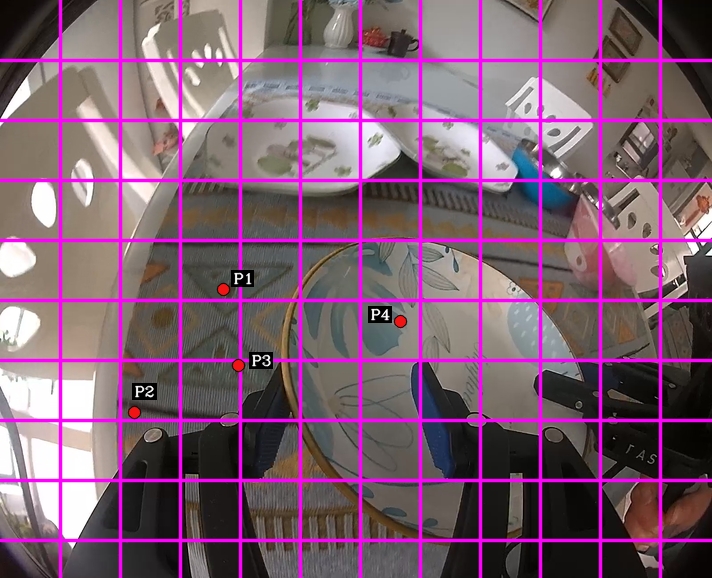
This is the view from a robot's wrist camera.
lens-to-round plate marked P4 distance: 7 in
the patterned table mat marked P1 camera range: 7 in
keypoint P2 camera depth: 5 in
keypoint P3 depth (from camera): 6 in
